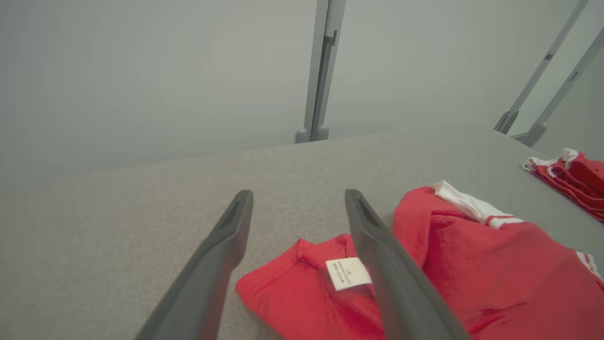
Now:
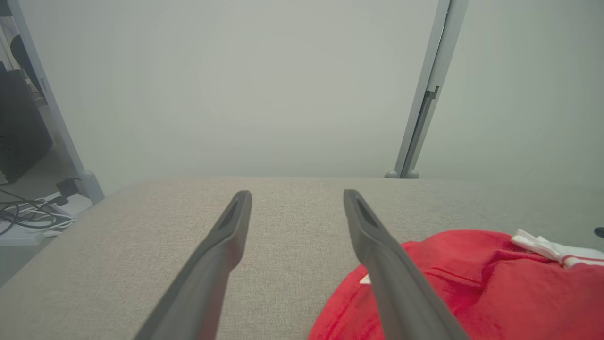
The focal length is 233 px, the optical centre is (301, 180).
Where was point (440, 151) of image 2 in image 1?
[346, 102]
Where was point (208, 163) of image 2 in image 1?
[68, 152]
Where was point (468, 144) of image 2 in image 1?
[372, 92]
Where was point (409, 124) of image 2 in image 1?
[312, 75]
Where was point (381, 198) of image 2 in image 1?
[277, 176]
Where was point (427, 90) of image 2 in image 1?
[326, 35]
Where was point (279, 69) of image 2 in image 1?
[131, 13]
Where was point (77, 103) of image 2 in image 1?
out of view
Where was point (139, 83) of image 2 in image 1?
out of view
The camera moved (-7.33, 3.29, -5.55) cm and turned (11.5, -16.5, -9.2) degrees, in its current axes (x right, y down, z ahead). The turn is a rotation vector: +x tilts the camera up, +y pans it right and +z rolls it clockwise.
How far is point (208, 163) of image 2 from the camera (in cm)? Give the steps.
Same point in image 1: (68, 152)
Lens distortion: too large to triangulate
Estimated depth ≈ 69.6 cm
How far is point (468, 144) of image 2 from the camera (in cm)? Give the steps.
Same point in image 1: (372, 92)
Lens distortion: small
With the camera's turn undone = (372, 92) rotated by (-11.5, 16.5, 9.2) degrees = (460, 153)
Disparity in y = 153 - 144 = 9 px, too small to triangulate
Estimated depth ≈ 71.4 cm
